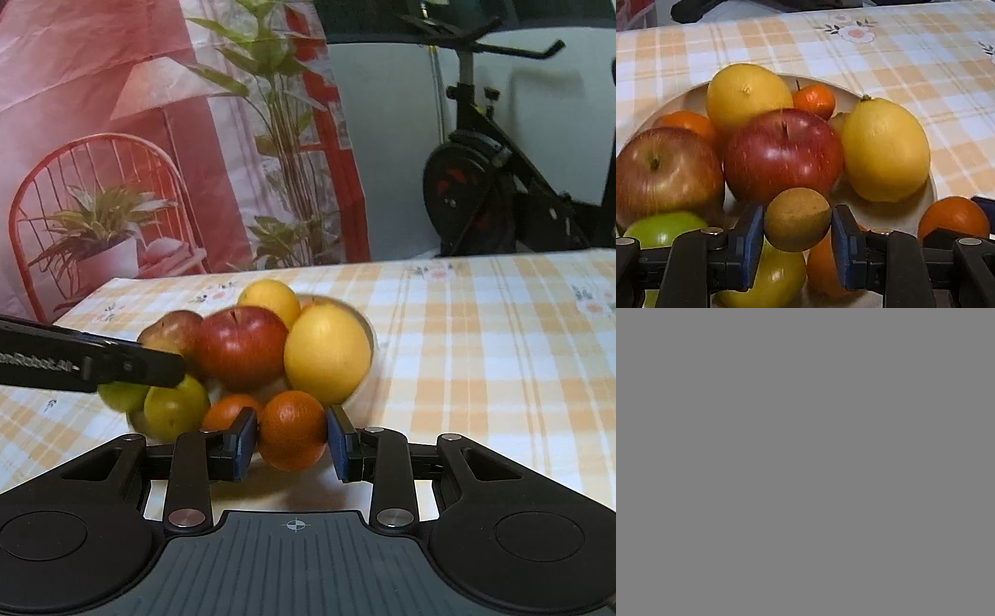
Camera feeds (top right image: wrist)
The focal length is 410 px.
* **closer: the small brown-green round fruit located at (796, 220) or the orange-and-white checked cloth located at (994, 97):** small brown-green round fruit
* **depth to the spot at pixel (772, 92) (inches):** 9.8
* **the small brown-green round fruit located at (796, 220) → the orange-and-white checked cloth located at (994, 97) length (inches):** 11.8
